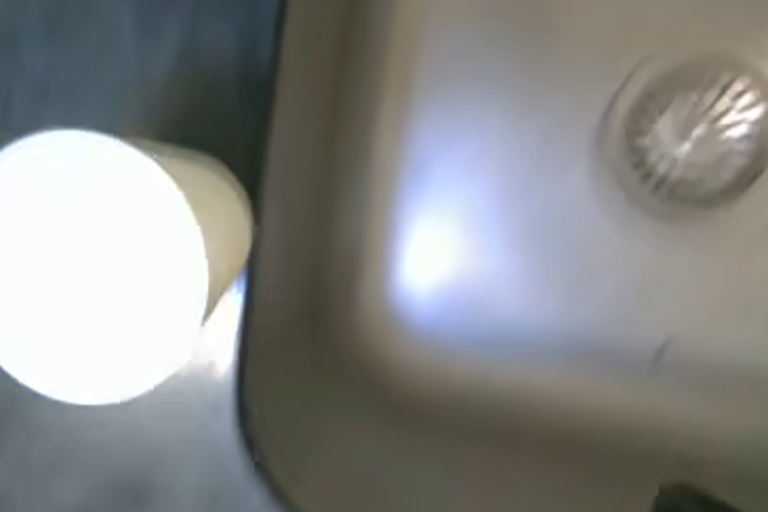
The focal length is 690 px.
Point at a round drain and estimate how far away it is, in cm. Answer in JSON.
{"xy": [695, 116], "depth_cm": 23.6}
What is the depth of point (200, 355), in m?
0.290
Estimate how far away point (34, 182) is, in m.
0.189
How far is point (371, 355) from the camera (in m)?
0.275
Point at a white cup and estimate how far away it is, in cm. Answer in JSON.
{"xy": [81, 264], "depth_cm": 19.2}
